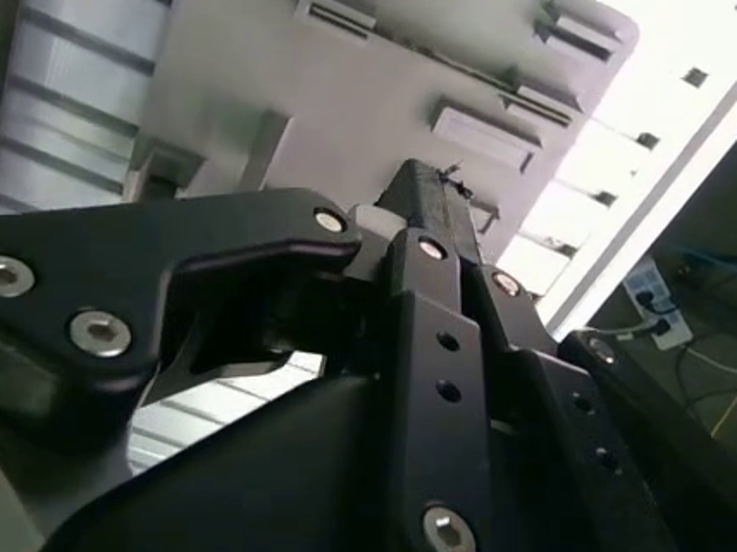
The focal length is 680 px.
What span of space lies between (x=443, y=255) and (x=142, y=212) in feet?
0.182

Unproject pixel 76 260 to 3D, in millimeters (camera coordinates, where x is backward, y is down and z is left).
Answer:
(-80, -2, 34)

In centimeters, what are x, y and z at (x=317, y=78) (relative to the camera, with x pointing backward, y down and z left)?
(-34.7, -10.2, 2.6)

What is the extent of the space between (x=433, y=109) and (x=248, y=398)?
0.252 m

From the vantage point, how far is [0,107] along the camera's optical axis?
35.4 centimetres

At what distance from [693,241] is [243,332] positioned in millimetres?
1370

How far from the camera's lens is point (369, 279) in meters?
0.113

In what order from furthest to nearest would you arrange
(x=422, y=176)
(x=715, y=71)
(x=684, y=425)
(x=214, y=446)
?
(x=715, y=71)
(x=422, y=176)
(x=684, y=425)
(x=214, y=446)

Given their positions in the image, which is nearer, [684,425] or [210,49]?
[684,425]

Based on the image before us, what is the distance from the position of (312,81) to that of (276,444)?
29.8cm

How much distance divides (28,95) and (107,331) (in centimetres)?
35.0

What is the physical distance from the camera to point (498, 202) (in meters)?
0.383

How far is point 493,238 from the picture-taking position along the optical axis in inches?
15.59

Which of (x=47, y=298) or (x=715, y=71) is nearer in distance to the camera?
(x=47, y=298)

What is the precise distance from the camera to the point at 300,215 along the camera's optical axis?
111mm

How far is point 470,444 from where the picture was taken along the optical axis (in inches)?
3.08

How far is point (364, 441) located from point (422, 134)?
297mm

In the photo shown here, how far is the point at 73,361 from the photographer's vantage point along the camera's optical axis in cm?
6.8

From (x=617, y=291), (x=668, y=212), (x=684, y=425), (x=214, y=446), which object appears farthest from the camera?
(x=617, y=291)

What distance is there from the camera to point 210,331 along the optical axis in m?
0.104

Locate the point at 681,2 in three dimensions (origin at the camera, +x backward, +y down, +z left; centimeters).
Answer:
(-32.2, -13.4, -15.3)

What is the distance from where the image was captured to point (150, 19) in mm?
341

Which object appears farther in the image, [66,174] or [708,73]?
[66,174]
